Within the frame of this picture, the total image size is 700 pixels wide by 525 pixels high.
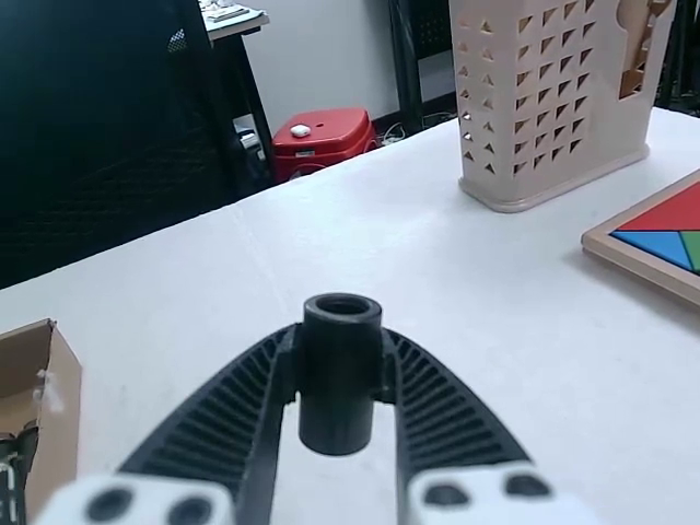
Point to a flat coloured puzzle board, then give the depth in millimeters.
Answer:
(656, 234), 261 millimeters

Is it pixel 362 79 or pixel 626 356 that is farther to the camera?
pixel 362 79

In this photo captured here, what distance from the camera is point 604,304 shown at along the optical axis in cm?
25.1

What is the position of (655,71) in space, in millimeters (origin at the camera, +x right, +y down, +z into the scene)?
(185, -120, 309)

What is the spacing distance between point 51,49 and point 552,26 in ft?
1.961

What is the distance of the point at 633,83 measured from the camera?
31.0 cm

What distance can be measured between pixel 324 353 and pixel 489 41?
22.7 centimetres

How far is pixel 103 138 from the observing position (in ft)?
2.207

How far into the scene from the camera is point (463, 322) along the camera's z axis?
0.864 ft

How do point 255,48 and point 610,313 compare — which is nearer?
point 610,313

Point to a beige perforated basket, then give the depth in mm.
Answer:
(547, 89), 285 mm

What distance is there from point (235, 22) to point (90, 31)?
0.539 meters

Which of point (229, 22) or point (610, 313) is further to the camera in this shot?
point (229, 22)

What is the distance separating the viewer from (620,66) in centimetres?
29.5

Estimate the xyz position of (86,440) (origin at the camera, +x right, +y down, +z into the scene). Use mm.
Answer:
(-141, 91, 255)

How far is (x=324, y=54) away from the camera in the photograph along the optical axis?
153.4cm

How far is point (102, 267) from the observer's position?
39.1cm

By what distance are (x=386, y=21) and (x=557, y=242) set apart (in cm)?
149.9

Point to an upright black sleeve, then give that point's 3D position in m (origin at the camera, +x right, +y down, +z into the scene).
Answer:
(340, 377), at (-0.005, 0.028, 0.119)

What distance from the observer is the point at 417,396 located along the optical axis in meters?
0.102
